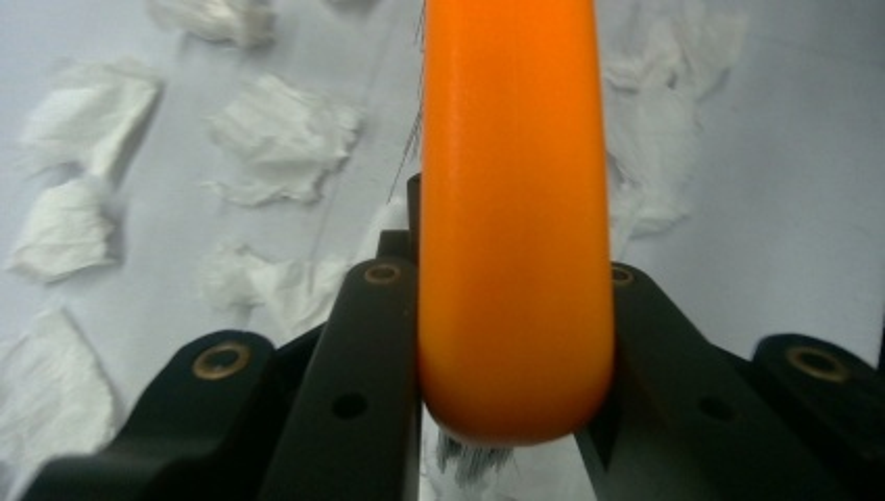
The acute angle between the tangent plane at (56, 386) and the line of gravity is 85 deg.
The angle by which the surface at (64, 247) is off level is 21 deg.
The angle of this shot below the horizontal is 81 deg.
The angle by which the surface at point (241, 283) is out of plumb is 83 deg.
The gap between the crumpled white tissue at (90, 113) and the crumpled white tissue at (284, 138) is 0.027 meters.
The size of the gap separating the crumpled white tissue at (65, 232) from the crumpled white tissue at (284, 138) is 0.037 meters.
